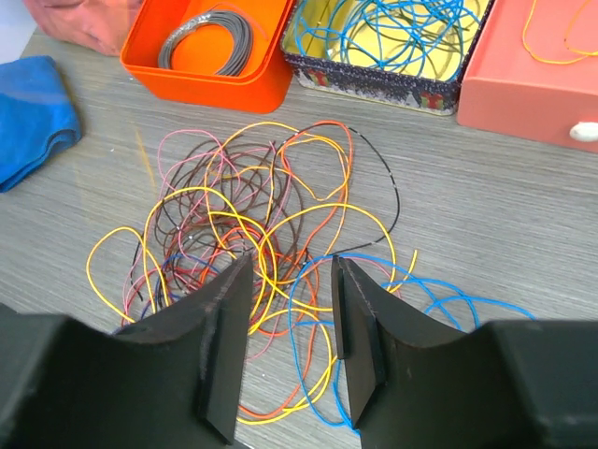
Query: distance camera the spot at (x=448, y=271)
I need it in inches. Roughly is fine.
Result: approximately 12 in
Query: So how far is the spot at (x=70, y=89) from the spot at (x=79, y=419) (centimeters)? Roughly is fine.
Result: approximately 58 cm
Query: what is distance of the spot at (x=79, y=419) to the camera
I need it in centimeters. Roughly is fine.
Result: approximately 4 cm
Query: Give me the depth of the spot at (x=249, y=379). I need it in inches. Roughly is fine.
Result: approximately 13 in
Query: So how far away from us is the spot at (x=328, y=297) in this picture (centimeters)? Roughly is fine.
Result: approximately 32 cm
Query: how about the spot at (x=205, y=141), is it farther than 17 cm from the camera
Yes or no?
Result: yes
